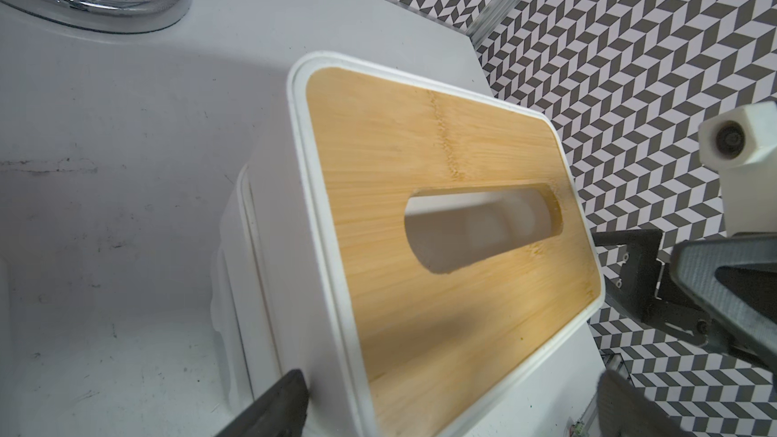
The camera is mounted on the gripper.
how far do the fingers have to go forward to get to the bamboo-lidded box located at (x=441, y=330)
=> Along the gripper's pointing direction, the bamboo-lidded box located at (x=441, y=330) lies ahead of the fingertips by 1.2cm.
